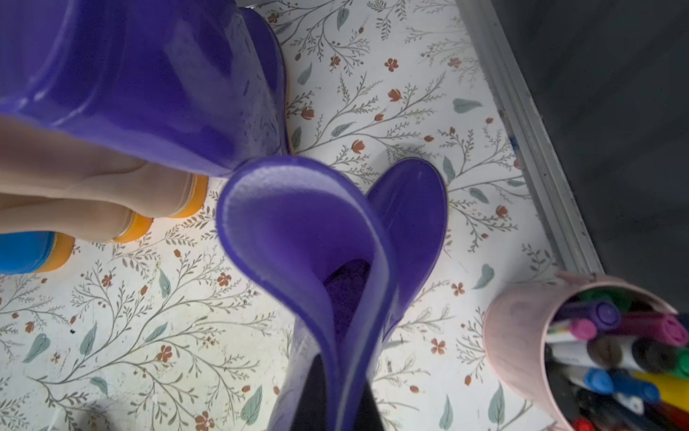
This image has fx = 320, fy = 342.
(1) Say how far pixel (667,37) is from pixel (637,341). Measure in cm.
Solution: 20.3
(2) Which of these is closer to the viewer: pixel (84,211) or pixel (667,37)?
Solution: pixel (667,37)
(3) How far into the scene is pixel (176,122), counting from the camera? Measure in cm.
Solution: 13.9
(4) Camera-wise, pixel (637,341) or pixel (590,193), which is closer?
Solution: pixel (637,341)
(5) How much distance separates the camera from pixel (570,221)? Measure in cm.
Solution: 35.4
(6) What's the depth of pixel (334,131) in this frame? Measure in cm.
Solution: 36.9
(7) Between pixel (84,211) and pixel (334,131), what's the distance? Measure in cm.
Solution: 25.8
